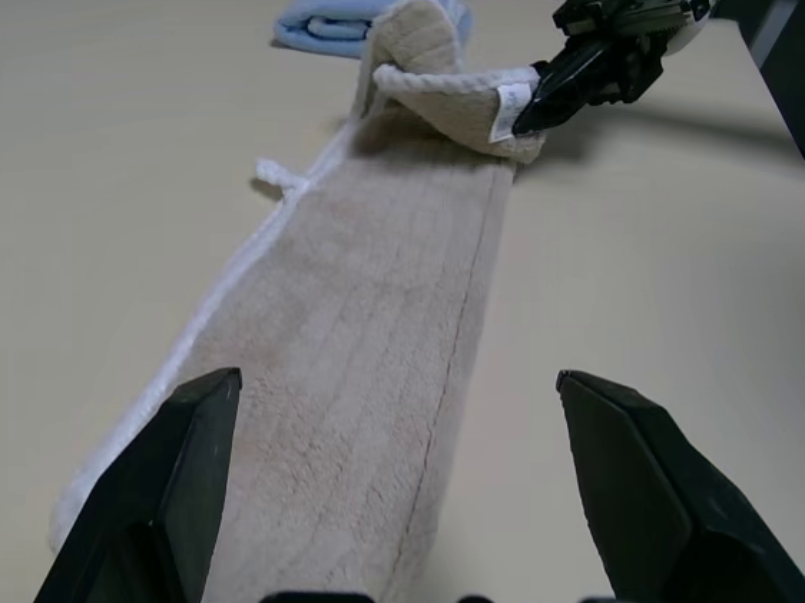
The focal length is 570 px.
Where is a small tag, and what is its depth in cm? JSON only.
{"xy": [513, 95], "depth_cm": 33.4}
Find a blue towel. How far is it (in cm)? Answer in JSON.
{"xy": [328, 17], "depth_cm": 50.5}
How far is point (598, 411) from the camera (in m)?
0.103
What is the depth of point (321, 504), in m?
0.193
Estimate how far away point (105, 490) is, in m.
0.080
